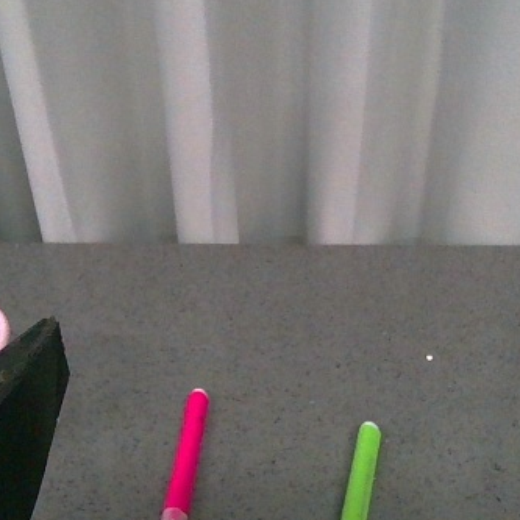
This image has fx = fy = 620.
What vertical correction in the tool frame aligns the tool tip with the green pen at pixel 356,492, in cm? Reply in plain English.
In the end effector frame, the vertical misalignment between the approach axis and the green pen at pixel 356,492 is 27.9 centimetres down.
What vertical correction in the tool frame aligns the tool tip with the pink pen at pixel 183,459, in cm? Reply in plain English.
In the end effector frame, the vertical misalignment between the approach axis and the pink pen at pixel 183,459 is 27.9 centimetres down.
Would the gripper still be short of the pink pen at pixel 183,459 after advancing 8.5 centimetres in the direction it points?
yes
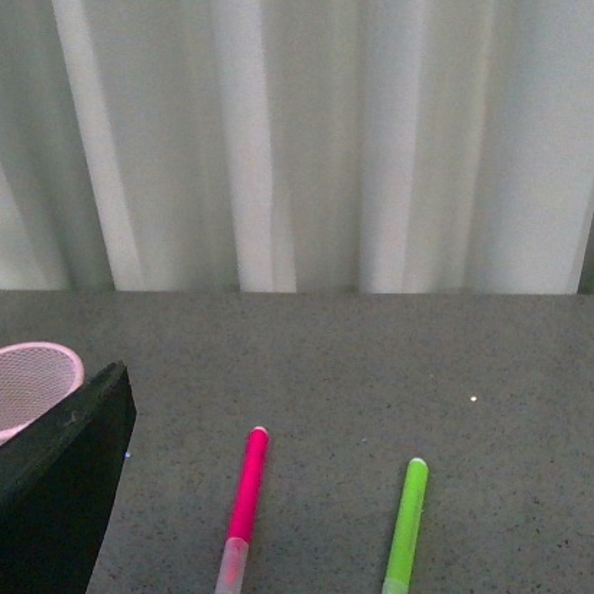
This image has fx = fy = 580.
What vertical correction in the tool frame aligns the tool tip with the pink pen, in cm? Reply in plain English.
In the end effector frame, the vertical misalignment between the approach axis and the pink pen is 27.8 centimetres down.
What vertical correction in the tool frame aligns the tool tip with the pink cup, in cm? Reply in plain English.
In the end effector frame, the vertical misalignment between the approach axis and the pink cup is 22.7 centimetres down.
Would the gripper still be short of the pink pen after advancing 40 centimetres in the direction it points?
no
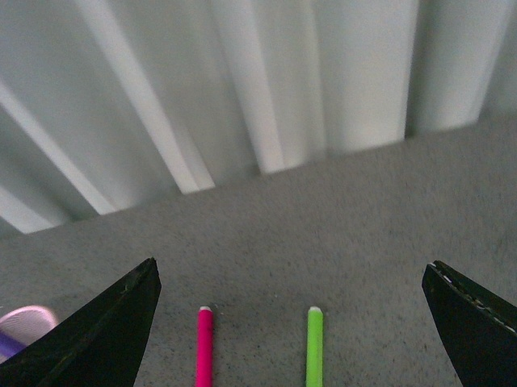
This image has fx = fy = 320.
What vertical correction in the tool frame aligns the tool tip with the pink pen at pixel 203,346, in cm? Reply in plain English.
In the end effector frame, the vertical misalignment between the approach axis and the pink pen at pixel 203,346 is 23.5 centimetres down.
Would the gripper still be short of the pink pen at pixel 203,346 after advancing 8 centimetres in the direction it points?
yes
